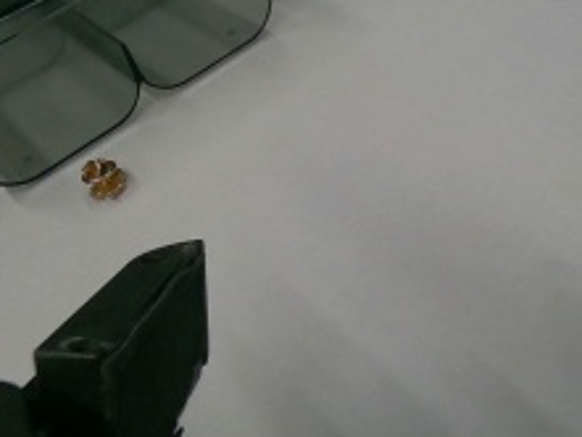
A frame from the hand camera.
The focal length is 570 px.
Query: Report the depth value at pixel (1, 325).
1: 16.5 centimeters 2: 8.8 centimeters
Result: 1
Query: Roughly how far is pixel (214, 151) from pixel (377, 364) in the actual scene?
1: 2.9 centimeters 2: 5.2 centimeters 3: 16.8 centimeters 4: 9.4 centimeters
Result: 4
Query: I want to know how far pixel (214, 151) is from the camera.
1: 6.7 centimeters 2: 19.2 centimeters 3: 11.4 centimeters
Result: 2
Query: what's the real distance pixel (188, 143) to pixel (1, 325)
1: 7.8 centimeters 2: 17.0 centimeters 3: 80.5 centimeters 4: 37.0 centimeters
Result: 1
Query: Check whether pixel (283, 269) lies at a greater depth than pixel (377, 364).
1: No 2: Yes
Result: 2
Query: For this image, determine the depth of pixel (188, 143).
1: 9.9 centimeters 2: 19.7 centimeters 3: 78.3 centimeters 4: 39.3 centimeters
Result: 2
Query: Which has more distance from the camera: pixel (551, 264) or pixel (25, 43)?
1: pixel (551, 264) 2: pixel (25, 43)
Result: 2
